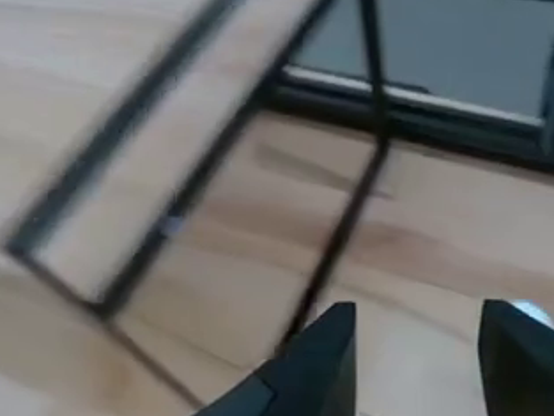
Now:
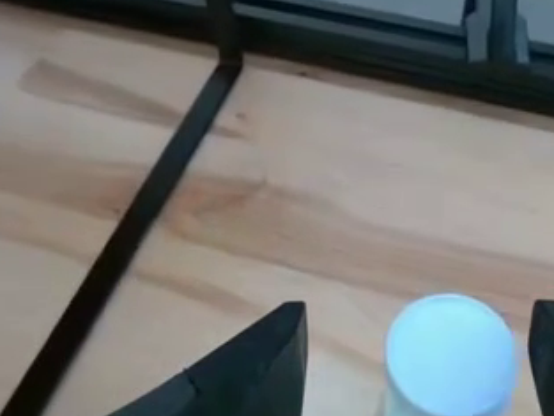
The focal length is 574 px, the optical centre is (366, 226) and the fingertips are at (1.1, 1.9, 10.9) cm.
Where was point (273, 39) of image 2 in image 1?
[411, 131]
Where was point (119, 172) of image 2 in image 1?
[316, 220]
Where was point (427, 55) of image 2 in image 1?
[515, 146]
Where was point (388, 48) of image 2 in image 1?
[489, 140]
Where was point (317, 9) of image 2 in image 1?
[443, 113]
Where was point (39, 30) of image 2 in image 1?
[259, 123]
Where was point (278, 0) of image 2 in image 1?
[418, 108]
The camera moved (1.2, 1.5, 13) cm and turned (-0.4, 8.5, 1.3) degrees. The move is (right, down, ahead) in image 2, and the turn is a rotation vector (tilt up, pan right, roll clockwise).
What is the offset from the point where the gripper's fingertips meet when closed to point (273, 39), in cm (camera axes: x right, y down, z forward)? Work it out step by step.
In image 1: (411, 131)
Lens distortion: small
Corrected for the turn = (411, 131) rotated by (0.4, -8.5, -1.3) degrees = (323, 127)
Disparity in y = 127 - 39 = 88 px
Pixels from centre = 127 - 226 = -99 px
Depth = (focal length * move down - pixels from centre * move ahead) / disparity = (574 * 1.5 - (-99) * 13) / 88 = (861 - (-1287)) / 88 = 2148 / 88 = 24.4 cm
Right of the camera = (x - centre x) * depth / focal length = (273 - 366) * 24.4 / 574 = -4.0 cm
Down from the camera = (y - centre y) * depth / focal length = (39 - 226) * 24.4 / 574 = -7.9 cm
From the fingertips = (right, down, depth) - fingertips = (-4.0, -7.9, 24.4) - (1.1, 1.9, 10.9) = (-5.1, -9.8, 13.5) cm
Would closing now pinch that exact spot? no
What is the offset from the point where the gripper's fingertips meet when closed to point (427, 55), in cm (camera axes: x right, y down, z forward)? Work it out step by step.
In image 1: (515, 146)
Lens distortion: small
Corrected for the turn = (515, 146) rotated by (0.4, -8.5, -1.3) degrees = (425, 142)
Disparity in y = 142 - 55 = 87 px
Pixels from centre = 142 - 226 = -84 px
Depth = (focal length * move down - pixels from centre * move ahead) / disparity = (574 * 1.5 - (-84) * 13) / 87 = (861 - (-1092)) / 87 = 1953 / 87 = 22.4 cm
Right of the camera = (x - centre x) * depth / focal length = (427 - 366) * 22.4 / 574 = 2.4 cm
Down from the camera = (y - centre y) * depth / focal length = (55 - 226) * 22.4 / 574 = -6.7 cm
From the fingertips = (right, down, depth) - fingertips = (2.4, -6.7, 22.4) - (1.1, 1.9, 10.9) = (1.3, -8.6, 11.5) cm
Would closing now pinch that exact spot? no
